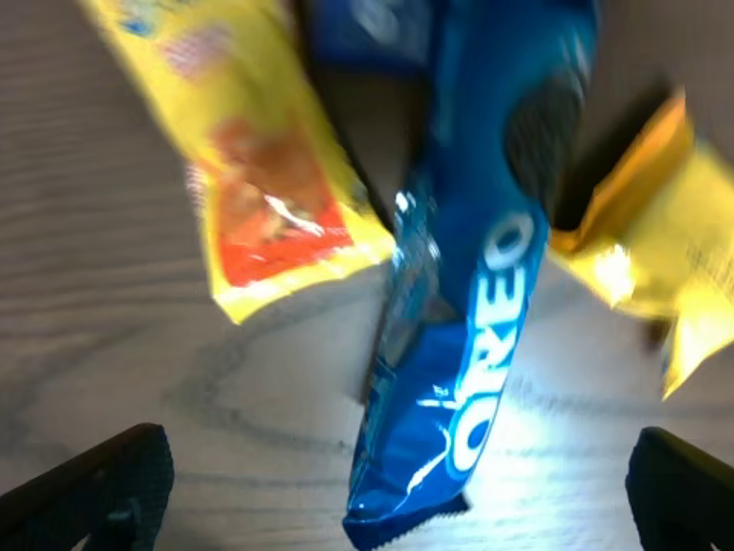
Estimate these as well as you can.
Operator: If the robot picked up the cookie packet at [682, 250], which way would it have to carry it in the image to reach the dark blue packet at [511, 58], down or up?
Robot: up
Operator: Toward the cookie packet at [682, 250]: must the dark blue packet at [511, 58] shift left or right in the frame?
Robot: right
